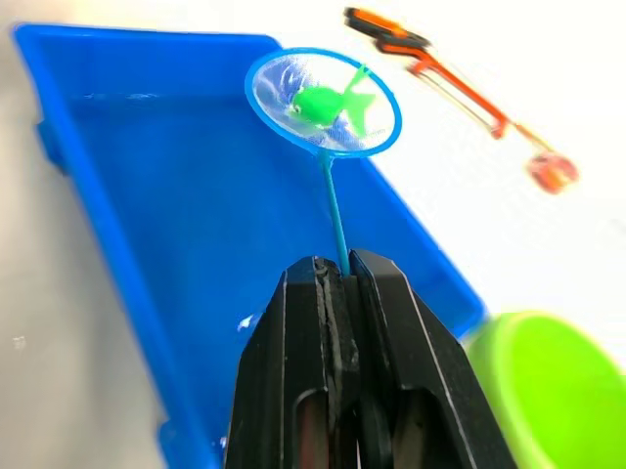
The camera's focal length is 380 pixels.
What depth would a depth sensor at the camera report for the point at (568, 166)?
About 56.4 cm.
What depth would a depth sensor at the camera report for the point at (24, 266)?
About 19.4 cm.
What depth would a depth sensor at the camera report for the green fish at (327, 101)?
About 18.5 cm.
What depth would a depth sensor at the camera report for the point at (504, 182)?
About 50.3 cm.
What depth would a depth sensor at the camera report for the point at (332, 71)?
About 19.4 cm.
What depth would a depth sensor at the camera report for the point at (523, 167)?
About 54.4 cm.
Compute the depth of the point at (84, 305) in camera coordinates.
About 19.3 cm.
So how far is the green fish at (327, 101) from the point at (525, 200)?
About 41.9 cm.
